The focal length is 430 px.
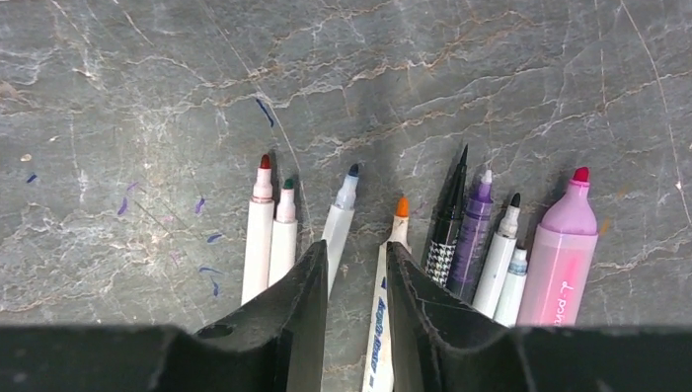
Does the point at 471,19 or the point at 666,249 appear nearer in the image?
the point at 471,19

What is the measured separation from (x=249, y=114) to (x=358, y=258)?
69 millimetres

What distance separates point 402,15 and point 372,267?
9.5cm

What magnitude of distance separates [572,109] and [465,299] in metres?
0.086

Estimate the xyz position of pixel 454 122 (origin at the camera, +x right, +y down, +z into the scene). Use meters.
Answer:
(0.041, -0.027, 0.159)

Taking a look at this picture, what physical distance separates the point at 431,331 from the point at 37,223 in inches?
6.10

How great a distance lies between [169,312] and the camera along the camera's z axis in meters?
0.171

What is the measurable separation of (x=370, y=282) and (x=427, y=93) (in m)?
0.078

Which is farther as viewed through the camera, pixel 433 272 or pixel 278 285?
pixel 433 272

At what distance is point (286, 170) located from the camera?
16.0 centimetres

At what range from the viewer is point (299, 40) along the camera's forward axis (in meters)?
0.148

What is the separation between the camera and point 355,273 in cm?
17.1

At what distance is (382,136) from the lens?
6.23 inches

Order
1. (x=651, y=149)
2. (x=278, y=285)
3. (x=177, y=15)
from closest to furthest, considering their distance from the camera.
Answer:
1. (x=278, y=285)
2. (x=177, y=15)
3. (x=651, y=149)

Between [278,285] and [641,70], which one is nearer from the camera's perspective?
[278,285]

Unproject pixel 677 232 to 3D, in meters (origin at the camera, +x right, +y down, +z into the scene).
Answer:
(0.143, 0.016, 0.176)

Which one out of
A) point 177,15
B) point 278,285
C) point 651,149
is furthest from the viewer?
point 651,149

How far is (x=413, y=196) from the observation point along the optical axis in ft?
0.541

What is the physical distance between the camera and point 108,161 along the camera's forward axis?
155mm

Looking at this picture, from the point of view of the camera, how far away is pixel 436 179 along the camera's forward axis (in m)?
0.164

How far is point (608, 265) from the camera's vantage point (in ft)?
0.585

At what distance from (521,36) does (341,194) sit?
0.087 metres

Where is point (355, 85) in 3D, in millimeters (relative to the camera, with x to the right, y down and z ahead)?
(4, -39, 153)
